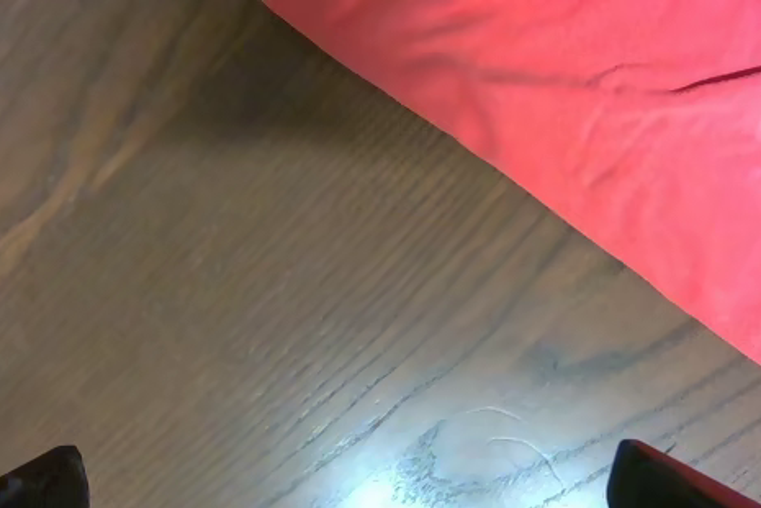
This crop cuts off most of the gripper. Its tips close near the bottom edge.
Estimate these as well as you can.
Please report the up or down distance, in the wrist camera image, between the gripper's pointing line and the fabric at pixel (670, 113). [cm] Return JSON. Positive means down. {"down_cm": -4.9}
How far must you still advance to be level with the fabric, in cm? Return JSON. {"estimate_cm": 15.1}
What lateral offset do the fingertips have to make up to be aligned with the fabric, in cm? Return JSON. Positive means right. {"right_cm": 13.0}
